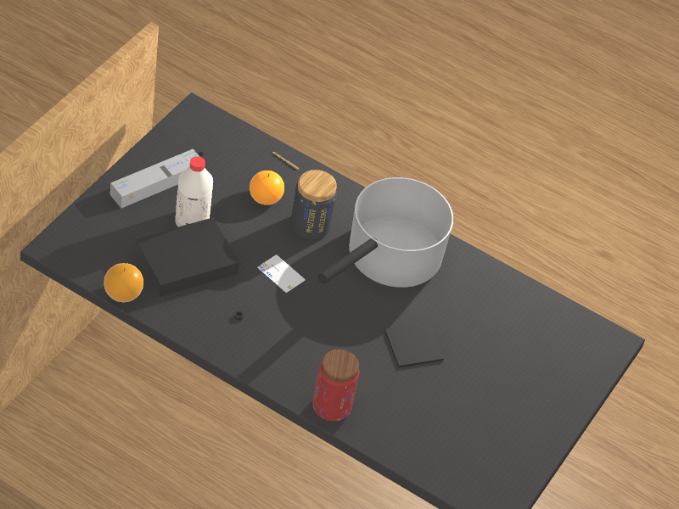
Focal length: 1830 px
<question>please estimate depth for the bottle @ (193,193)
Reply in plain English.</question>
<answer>Looks like 3.64 m.</answer>
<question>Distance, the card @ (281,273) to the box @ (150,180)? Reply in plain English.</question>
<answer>They're about 0.34 m apart.</answer>
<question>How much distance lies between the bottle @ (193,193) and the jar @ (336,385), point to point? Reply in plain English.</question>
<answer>Best guess: 0.53 m.</answer>
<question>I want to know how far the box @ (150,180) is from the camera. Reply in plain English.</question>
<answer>Estimated at 3.76 m.</answer>
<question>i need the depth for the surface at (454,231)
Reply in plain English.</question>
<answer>About 4.75 m from the camera.</answer>
